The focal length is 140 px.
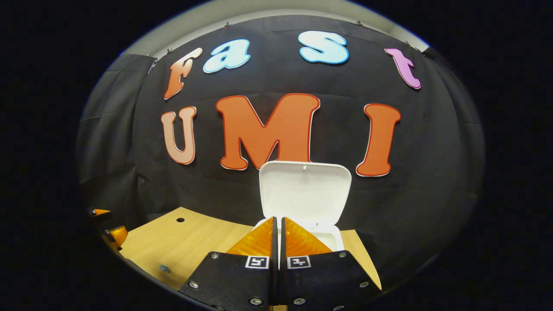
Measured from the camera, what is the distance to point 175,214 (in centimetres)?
60.4

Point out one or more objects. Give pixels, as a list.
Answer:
- upright lid (304, 190)

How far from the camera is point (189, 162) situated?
541mm

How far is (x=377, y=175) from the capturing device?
41.0 centimetres

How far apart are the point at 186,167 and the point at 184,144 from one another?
129 mm

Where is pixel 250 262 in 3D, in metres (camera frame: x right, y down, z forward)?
(-0.016, 0.069, 0.058)

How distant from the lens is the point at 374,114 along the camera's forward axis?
355 millimetres

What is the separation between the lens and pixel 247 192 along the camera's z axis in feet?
1.742

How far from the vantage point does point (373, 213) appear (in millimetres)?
456

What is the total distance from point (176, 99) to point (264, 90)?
17.27 inches

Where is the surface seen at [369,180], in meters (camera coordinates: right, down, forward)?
(0.342, 0.091, 0.423)

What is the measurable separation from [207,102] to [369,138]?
605 millimetres

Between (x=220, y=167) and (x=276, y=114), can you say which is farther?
(x=220, y=167)

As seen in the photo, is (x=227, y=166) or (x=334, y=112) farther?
(x=227, y=166)

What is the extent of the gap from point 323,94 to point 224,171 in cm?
47.7

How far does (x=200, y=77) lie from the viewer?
415 mm

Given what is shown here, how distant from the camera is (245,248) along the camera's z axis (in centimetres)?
8.1

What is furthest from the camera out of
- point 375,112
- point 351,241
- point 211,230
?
point 211,230
